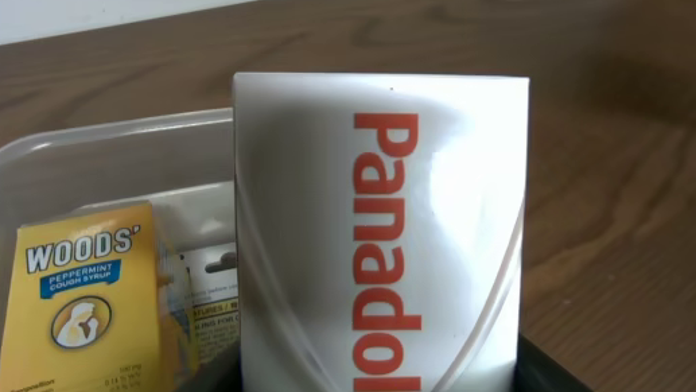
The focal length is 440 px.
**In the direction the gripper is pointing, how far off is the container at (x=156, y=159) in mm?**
79 millimeters

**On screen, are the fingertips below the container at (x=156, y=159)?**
yes

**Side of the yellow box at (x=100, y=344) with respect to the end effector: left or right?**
left

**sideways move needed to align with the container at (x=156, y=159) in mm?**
left by 78 millimeters

